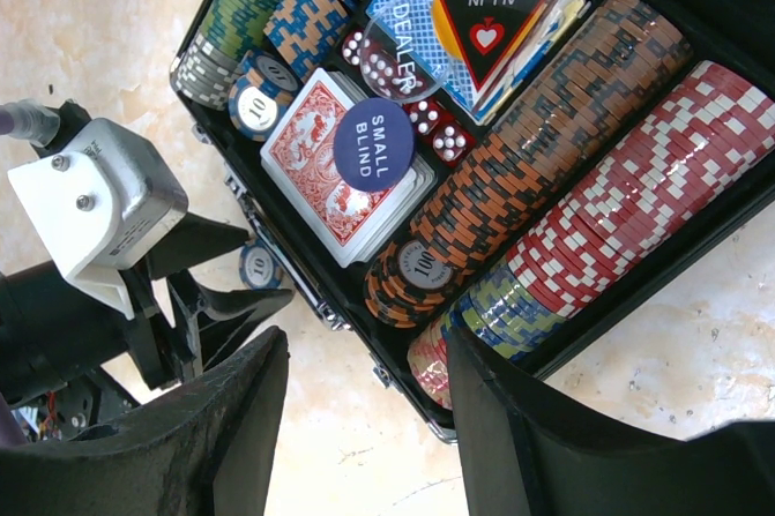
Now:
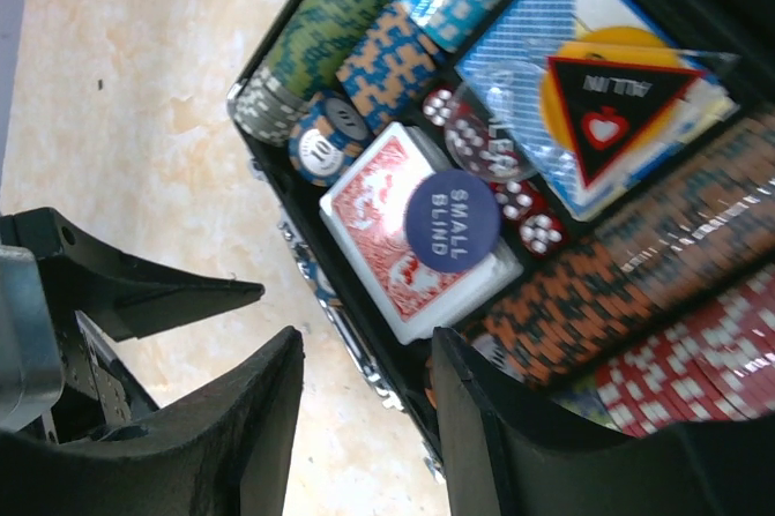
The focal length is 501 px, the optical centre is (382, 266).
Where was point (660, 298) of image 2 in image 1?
[546, 170]
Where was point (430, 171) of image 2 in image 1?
[351, 104]
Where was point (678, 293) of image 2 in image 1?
[560, 163]
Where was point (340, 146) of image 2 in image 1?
[271, 95]
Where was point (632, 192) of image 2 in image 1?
[517, 90]
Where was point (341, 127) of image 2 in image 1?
[271, 78]
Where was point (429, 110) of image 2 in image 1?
[346, 52]
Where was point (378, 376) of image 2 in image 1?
[324, 303]
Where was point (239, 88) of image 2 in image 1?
[179, 60]
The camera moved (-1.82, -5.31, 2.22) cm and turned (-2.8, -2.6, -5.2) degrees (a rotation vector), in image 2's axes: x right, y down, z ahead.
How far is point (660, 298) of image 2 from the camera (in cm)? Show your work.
Match in image 1: (546, 170)
Lens distortion: small
With the camera's turn undone = (546, 170) rotated by (2.8, 2.6, 5.2) degrees = (583, 159)
Shift in y = 159 - 298 = -139 px
Pixels from centre = 159 - 266 = -107 px
Depth = (focal length * move down - pixels from centre * move ahead) / shift = (501 * (-5.31) - (-107) * 2.22) / (-139) = (-2660.31 - (-237.54)) / (-139) = -2422.77 / (-139) = 17.4 cm
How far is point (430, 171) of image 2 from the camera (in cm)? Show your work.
Match in image 1: (351, 104)
Lens distortion: small
With the camera's turn undone = (351, 104) rotated by (2.8, 2.6, 5.2) degrees = (390, 76)
Shift in y = 76 - 171 = -95 px
Pixels from centre = 76 - 266 = -190 px
Depth = (focal length * move down - pixels from centre * move ahead) / shift = (501 * (-5.31) - (-190) * 2.22) / (-95) = (-2660.31 - (-421.8)) / (-95) = -2238.51 / (-95) = 23.6 cm
